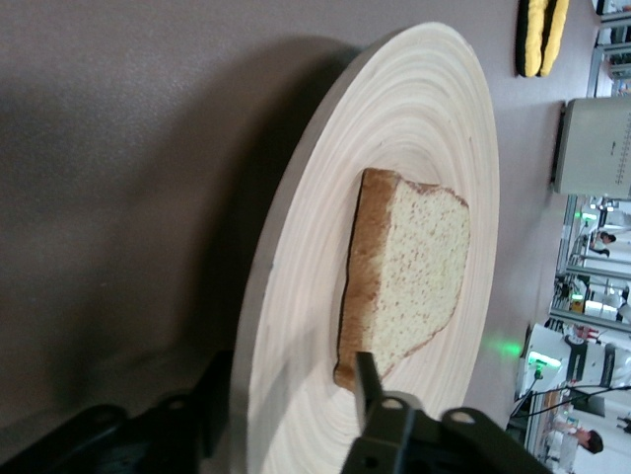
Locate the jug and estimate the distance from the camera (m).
can't see any jug
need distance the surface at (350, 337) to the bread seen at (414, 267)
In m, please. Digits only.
0.060
